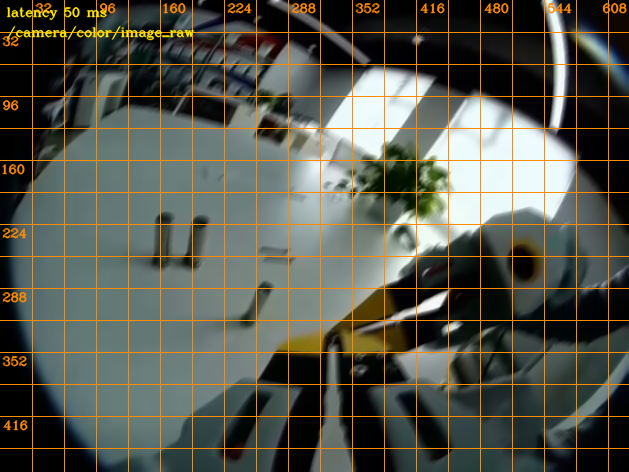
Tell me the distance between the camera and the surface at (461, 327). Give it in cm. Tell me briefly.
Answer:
Somewhere near 11.8 cm.
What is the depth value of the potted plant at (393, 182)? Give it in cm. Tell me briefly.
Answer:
77.6 cm.
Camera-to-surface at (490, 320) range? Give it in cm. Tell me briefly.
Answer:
11.3 cm from the camera.
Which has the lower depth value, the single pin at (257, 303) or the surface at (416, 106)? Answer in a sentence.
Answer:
That's the single pin at (257, 303).
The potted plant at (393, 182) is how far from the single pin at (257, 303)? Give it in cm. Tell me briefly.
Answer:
Approximately 73.3 cm.
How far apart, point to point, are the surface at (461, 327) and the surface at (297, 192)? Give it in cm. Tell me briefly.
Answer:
Somewhere around 55.9 cm.
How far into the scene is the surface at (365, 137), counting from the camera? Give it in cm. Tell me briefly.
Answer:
338.4 cm.
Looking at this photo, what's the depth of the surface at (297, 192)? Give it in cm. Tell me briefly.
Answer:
Approximately 60.3 cm.
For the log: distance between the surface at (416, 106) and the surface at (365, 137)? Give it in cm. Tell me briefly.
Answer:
approx 113.6 cm
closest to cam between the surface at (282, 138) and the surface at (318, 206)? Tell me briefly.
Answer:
the surface at (318, 206)
